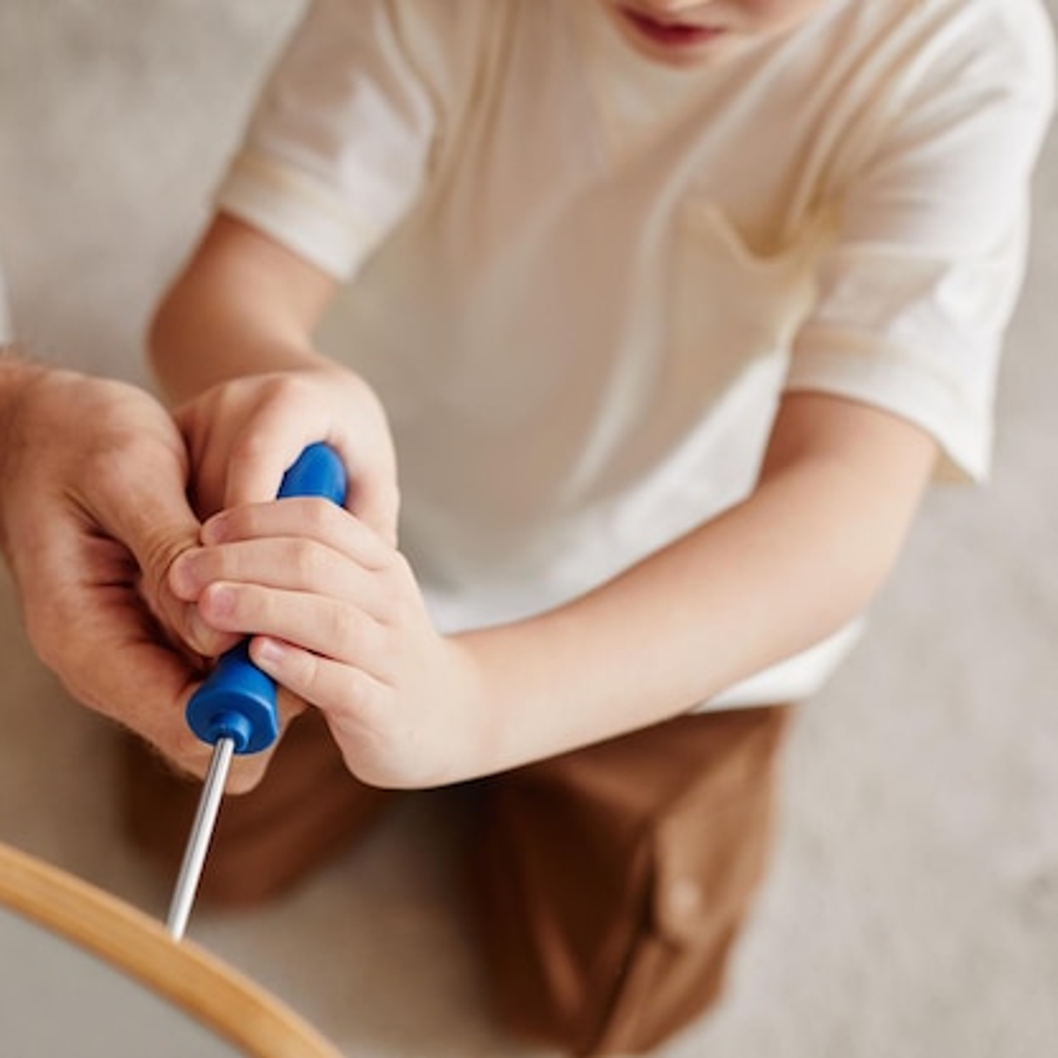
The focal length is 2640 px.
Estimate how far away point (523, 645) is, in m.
0.908
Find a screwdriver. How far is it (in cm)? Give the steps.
Pixel: (242, 696)
Edges: (171, 934), (323, 442)
Apparent size = sqrt((323 - 171)^2 + (934 - 442)^2) = 515 px
Physical size ≈ 15.0 cm
Depth = focal length * physical size / apparent size = 2640 * 15.0 / 515 = 76.9 cm
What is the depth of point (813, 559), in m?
0.946
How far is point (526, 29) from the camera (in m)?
1.013
